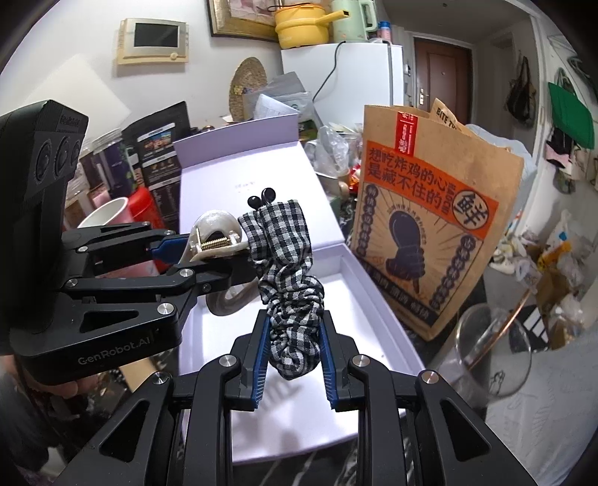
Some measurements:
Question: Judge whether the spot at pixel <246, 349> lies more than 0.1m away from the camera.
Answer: No

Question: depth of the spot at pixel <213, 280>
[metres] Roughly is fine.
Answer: Roughly 0.11m

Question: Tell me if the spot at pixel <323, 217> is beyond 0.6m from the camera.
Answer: No

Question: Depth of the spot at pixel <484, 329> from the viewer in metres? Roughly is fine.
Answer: Roughly 0.15m

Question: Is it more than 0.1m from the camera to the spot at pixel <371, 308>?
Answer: Yes

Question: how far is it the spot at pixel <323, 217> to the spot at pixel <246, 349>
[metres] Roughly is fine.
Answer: Roughly 0.26m

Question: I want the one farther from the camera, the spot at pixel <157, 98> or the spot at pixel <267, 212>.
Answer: The spot at pixel <157, 98>

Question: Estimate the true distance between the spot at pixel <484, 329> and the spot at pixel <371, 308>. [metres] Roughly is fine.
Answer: Roughly 0.14m

